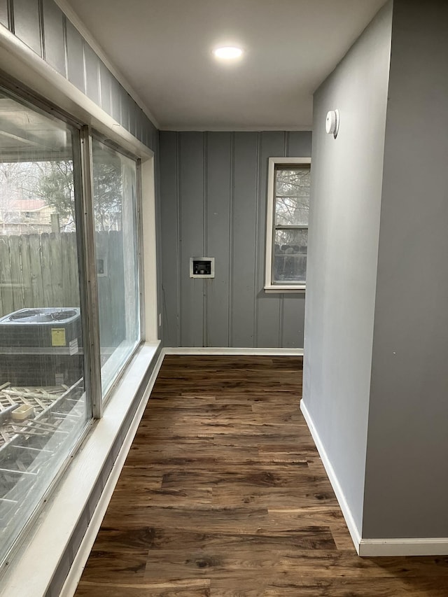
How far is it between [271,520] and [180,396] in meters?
1.64

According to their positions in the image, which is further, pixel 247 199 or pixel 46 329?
pixel 247 199

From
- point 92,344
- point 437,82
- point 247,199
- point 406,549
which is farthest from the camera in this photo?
point 247,199

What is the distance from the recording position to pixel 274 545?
2004 mm

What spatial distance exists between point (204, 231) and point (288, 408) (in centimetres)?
202

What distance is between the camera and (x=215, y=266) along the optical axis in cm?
461

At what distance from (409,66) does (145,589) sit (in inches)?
88.3

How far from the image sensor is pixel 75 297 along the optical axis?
229 centimetres

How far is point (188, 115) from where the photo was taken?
12.5 ft

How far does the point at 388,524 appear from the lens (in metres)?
1.93

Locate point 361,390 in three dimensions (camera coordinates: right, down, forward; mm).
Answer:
(599, 402, 1926)

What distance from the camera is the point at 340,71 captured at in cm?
232

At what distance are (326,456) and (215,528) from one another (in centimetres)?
83

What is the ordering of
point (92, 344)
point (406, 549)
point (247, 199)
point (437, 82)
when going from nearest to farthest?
point (437, 82)
point (406, 549)
point (92, 344)
point (247, 199)

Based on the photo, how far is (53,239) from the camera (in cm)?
200

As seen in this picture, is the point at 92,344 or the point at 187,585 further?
the point at 92,344

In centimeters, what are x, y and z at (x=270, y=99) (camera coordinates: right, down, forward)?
(34, -146, 324)

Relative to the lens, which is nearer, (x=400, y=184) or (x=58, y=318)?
(x=400, y=184)

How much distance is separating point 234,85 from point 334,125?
88cm

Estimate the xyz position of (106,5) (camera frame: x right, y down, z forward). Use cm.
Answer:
(-46, -116, 174)

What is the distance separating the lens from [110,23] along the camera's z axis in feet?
6.28

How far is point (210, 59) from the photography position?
7.79 ft

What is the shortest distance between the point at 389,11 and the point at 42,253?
1642mm
